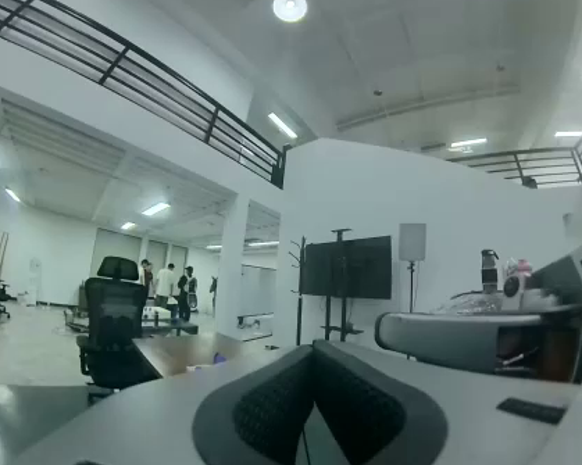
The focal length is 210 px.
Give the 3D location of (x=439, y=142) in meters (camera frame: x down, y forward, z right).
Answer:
(-3.159, 5.842, 4.976)

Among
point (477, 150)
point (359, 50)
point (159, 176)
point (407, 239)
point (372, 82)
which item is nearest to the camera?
point (407, 239)

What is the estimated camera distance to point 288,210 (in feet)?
11.426

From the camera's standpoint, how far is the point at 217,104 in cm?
277.0

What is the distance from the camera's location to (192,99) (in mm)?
2427

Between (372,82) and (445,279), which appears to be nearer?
(445,279)

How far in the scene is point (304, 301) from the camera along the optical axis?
110.35 inches

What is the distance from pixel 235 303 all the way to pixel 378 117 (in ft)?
20.140

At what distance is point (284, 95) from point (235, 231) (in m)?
3.168

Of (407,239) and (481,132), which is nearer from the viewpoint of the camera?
(407,239)

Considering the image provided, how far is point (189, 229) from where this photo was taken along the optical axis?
524.5 centimetres

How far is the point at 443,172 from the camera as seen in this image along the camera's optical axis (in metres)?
2.197

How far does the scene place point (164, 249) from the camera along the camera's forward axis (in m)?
5.747

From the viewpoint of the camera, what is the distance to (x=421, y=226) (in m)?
1.827

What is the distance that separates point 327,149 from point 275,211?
1.348 m

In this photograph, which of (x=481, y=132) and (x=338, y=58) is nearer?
(x=338, y=58)

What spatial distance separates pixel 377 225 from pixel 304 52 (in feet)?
14.136

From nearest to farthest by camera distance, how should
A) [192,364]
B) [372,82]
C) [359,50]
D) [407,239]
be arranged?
1. [192,364]
2. [407,239]
3. [359,50]
4. [372,82]

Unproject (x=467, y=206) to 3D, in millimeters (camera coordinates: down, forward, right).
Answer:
(-335, 1961, 2043)

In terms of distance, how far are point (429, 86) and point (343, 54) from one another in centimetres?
245.6

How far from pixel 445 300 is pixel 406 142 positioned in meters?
6.201

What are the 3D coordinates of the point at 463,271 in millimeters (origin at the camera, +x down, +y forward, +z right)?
(412, 1834, 1874)

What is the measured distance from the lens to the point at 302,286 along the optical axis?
2.482m
